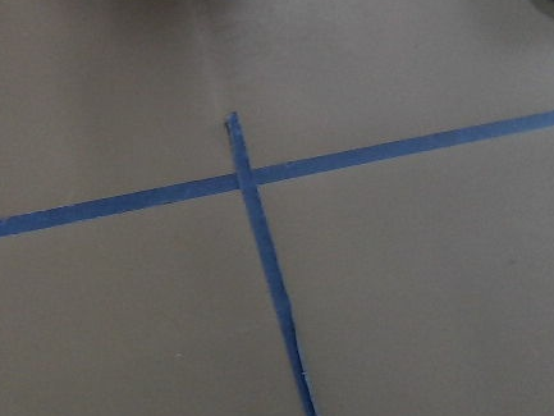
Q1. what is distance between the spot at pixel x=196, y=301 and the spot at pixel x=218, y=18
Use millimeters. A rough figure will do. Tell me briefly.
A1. roughly 171 mm

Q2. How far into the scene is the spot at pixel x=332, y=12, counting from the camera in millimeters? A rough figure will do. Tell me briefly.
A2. Somewhere near 380 mm.

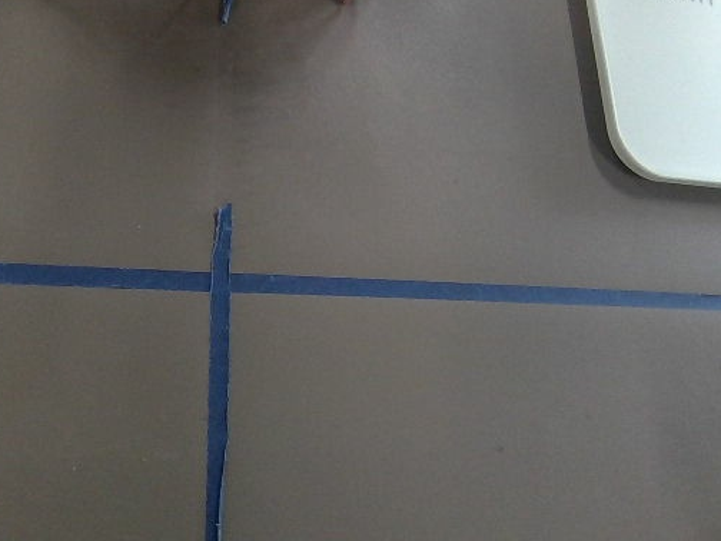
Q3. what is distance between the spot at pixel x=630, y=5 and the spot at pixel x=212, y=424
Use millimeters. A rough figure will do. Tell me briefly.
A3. roughly 392 mm

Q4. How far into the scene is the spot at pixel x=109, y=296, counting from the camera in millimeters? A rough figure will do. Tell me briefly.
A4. Somewhere near 306 mm.

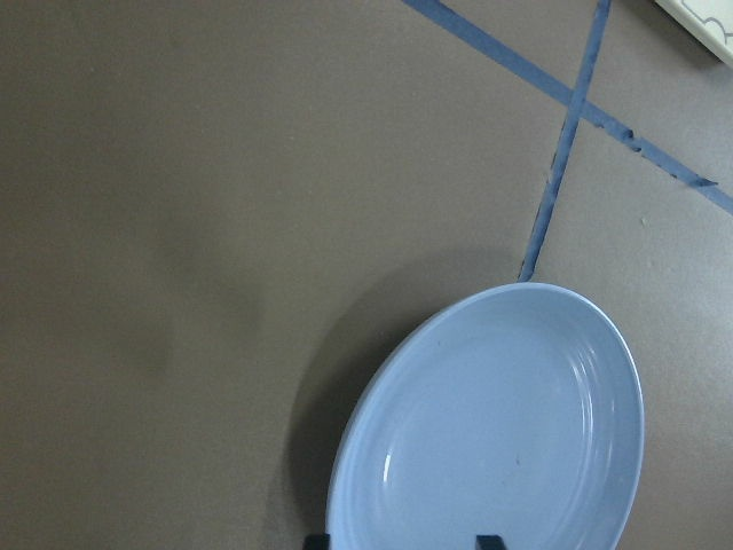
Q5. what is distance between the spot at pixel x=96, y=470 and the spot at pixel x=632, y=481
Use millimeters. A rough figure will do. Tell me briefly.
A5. roughly 285 mm

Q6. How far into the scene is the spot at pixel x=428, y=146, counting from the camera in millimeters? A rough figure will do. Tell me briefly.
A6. Somewhere near 251 mm.

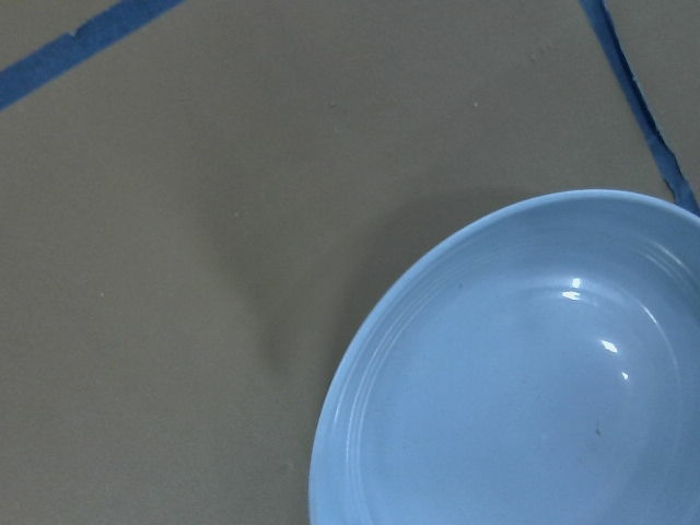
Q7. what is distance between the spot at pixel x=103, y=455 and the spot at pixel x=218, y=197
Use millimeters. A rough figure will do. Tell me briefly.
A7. roughly 99 mm

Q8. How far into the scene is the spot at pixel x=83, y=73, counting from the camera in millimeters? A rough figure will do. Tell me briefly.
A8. Somewhere near 161 mm.

